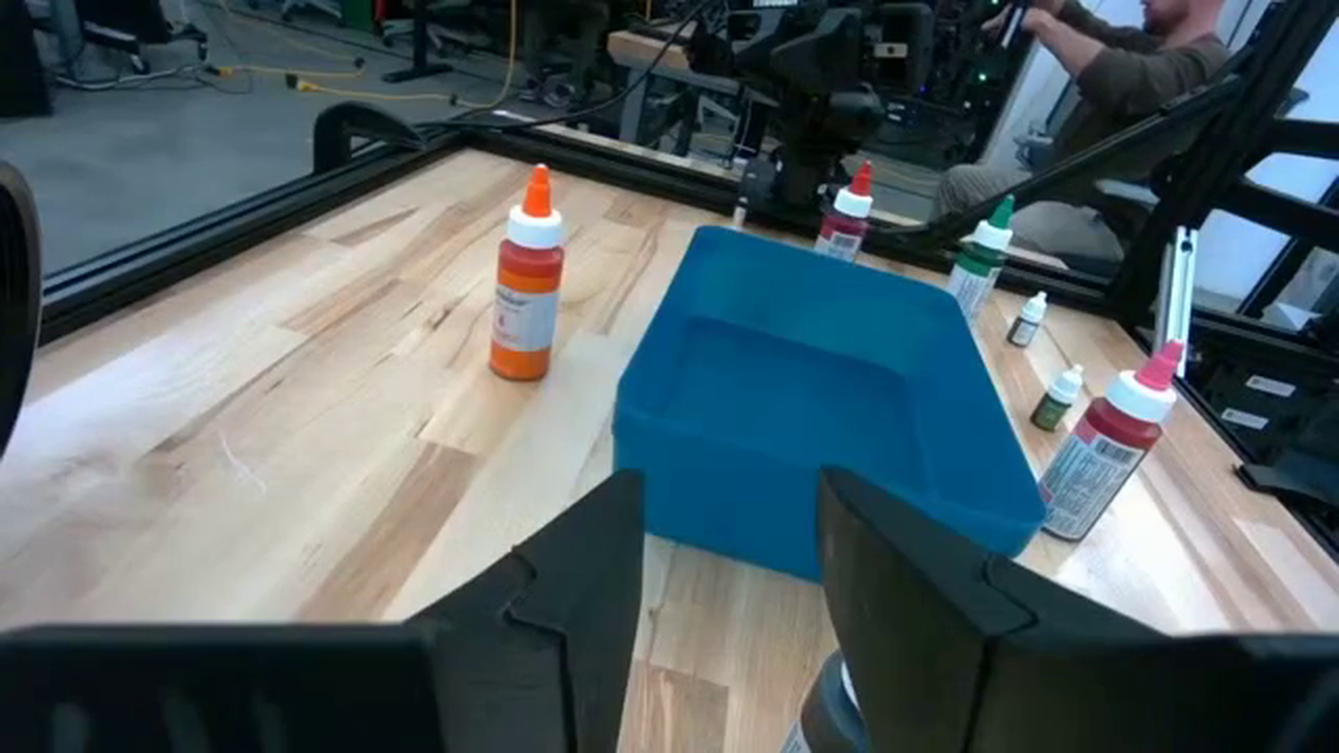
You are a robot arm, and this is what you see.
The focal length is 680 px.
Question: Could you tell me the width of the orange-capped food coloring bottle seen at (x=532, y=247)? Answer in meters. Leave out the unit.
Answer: 0.033

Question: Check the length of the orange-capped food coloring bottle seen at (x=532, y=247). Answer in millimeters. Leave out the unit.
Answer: 120

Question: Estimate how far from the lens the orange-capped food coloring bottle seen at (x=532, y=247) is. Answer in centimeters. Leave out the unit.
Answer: 35.1

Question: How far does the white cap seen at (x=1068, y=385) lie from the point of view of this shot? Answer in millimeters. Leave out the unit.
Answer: 466

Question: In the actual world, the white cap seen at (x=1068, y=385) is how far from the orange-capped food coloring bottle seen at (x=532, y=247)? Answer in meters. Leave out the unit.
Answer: 0.372

